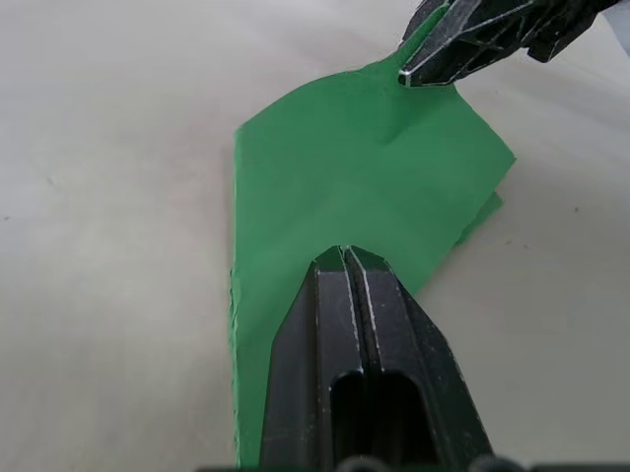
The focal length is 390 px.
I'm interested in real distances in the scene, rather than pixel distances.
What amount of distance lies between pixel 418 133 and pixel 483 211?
0.125 ft

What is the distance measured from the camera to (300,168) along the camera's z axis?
11.9 cm

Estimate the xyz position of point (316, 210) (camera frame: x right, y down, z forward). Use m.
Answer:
(0.001, -0.007, 0.113)

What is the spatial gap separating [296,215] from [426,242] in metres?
0.042

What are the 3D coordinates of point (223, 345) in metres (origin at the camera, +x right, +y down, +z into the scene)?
(-0.022, 0.027, 0.094)

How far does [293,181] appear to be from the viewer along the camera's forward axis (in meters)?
0.117

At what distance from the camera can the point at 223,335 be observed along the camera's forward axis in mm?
96

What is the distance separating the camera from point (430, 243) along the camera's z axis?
121 mm

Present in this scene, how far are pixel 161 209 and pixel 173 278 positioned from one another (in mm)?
27

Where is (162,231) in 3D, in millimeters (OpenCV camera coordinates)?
(-46, -1, 116)

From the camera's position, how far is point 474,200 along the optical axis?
13.5 centimetres

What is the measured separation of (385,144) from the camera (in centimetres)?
12.9

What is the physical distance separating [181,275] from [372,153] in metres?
0.070

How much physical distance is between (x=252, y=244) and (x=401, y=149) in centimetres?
6.0

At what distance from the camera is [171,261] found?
10.9 centimetres

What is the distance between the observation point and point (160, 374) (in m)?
0.091

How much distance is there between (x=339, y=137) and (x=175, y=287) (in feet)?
0.222

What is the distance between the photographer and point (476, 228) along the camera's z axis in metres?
0.141
